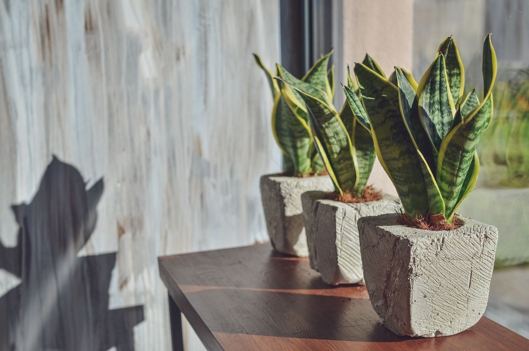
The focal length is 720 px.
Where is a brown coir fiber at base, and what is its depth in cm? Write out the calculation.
Location: (428, 223)
Opposite edges: (396, 220), (462, 224)
Apparent span = sqrt((462 - 396)^2 + (224 - 220)^2) = 66 px
Actual span: about 5.6 cm
Distance from the camera = focal length * actual span / apparent span = 720 * 5.6 / 66 = 61.1 cm
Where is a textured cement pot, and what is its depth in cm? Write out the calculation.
Location: (426, 274)
Opposite edges: (362, 262), (488, 286)
Apparent span = sqrt((488 - 362)^2 + (286 - 262)^2) = 128 px
Actual span: about 10.5 cm
Distance from the camera = focal length * actual span / apparent span = 720 * 10.5 / 128 = 59.1 cm
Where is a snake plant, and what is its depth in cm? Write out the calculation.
Location: (428, 130)
Opposite edges: (426, 220), (447, 37)
Apparent span = sqrt((447 - 426)^2 + (220 - 37)^2) = 184 px
Actual span: about 15.3 cm
Distance from the camera = focal length * actual span / apparent span = 720 * 15.3 / 184 = 59.9 cm
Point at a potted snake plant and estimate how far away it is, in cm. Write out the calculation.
Location: (430, 193)
Opposite edges: (426, 335), (443, 41)
Apparent span = sqrt((443 - 426)^2 + (335 - 41)^2) = 294 px
Actual span: about 24.4 cm
Distance from the camera = focal length * actual span / apparent span = 720 * 24.4 / 294 = 59.8 cm
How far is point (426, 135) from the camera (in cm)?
60.2
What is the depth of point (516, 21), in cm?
69.3
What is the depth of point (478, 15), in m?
0.737
